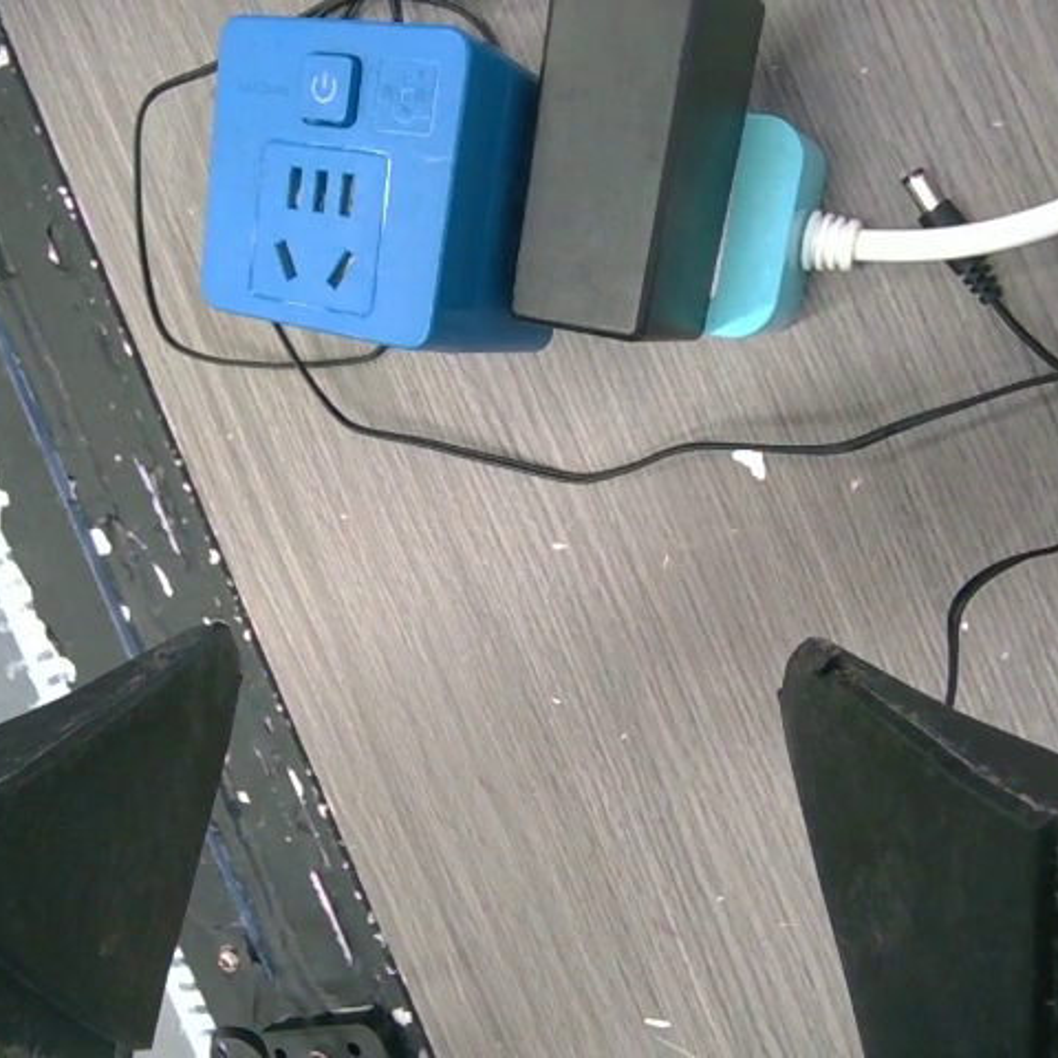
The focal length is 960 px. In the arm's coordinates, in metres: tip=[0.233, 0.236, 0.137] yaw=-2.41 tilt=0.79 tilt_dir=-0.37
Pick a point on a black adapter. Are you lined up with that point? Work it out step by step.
Black adapter: pixel (649, 65)
Spot straight below the gripper: (700, 526)
Error right in the image ≈ 0.007 m (measured in the arm's xy plane; from this camera angle, the point appears left of the landing spot)
Error up in the image ≈ 0.097 m
Image right, in the arm's axes = (cos(yaw), sin(yaw)) = (cos(-2.41), sin(-2.41)) = (-0.744, -0.668)
Image up, in the arm's axes = (-sin(yaw), cos(yaw)) = (0.668, -0.744)
Move = error right × image right + error up × image up = 0.007 × (-0.744, -0.668) + 0.097 × (0.668, -0.744) = (0.060, -0.077) m
Target = tip + move = (0.233, 0.236) + (0.060, -0.077) = (0.293, 0.159) m
Length of the move = √(0.060² + (-0.077)²) = 0.098 m
Lined up (within 0.02 m)? 0.098 ≥ 0.02, so no
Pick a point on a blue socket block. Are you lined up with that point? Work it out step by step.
Blue socket block: pixel (375, 111)
Spot straight below the gripper: (700, 526)
Error right in the image ≈ -0.042 m
Error up in the image ≈ 0.091 m
Image right, in the arm's axes = (cos(yaw), sin(yaw)) = (cos(-2.41), sin(-2.41)) = (-0.744, -0.668)
Image up, in the arm's axes = (-sin(yaw), cos(yaw)) = (0.668, -0.744)
Move = error right × image right + error up × image up = -0.042 × (-0.744, -0.668) + 0.091 × (0.668, -0.744) = (0.092, -0.040) m
Target = tip + move = (0.233, 0.236) + (0.092, -0.040) = (0.325, 0.196) m
Length of the move = √(0.092² + (-0.040)²) = 0.100 m
Lined up (within 0.02 m)? 0.100 ≥ 0.02, so no
